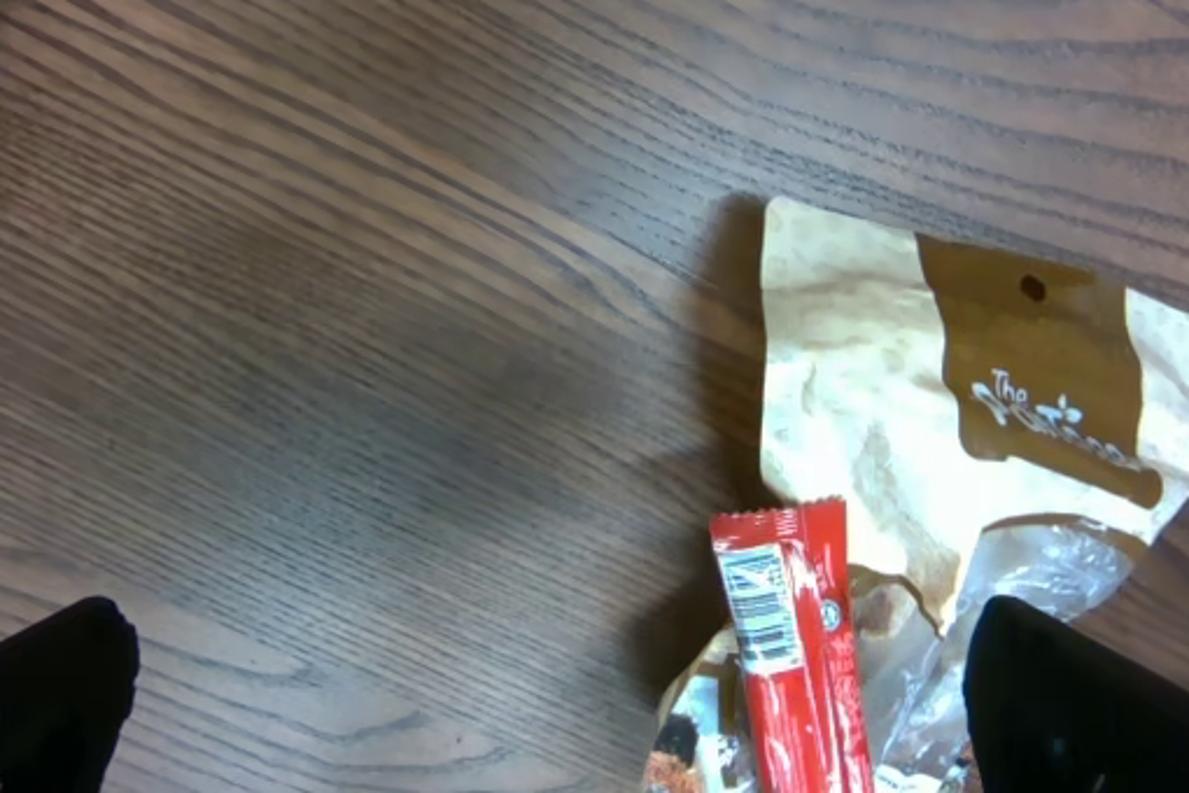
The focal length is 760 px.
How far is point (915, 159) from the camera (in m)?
0.212
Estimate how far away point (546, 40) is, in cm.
20.2
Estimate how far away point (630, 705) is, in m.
0.248
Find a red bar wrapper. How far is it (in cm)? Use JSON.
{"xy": [777, 546], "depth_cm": 18.8}
